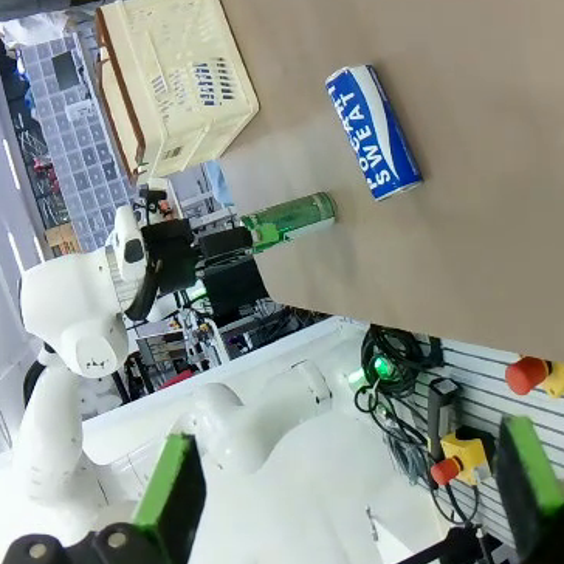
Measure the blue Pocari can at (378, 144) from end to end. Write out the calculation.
True size ~ 12.9 cm
Opposite edges: (346, 66), (398, 191)
Size in pixels = sqrt((398 - 346)**2 + (191 - 66)**2) = 135 px
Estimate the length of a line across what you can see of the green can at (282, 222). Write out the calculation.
True size ~ 11.4 cm
Opposite edges: (253, 233), (333, 204)
Size in pixels = sqrt((333 - 253)**2 + (233 - 204)**2) = 85 px
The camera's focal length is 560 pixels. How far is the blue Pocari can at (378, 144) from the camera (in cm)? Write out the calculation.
Depth = focal length * true size / size in pixels = 560 * 12.9 / 135 = 53.5 cm
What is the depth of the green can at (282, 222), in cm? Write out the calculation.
Depth = focal length * true size / size in pixels = 560 * 11.4 / 85 = 75.1 cm
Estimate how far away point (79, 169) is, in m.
4.396
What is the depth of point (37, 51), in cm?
413.8
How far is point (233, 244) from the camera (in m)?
0.706
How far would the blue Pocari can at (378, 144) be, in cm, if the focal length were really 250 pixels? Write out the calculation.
Depth = focal length * true size / size in pixels = 250 * 12.9 / 135 = 23.9 cm
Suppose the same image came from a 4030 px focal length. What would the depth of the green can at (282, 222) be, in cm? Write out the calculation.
Depth = focal length * true size / size in pixels = 4030 * 11.4 / 85 = 540.5 cm
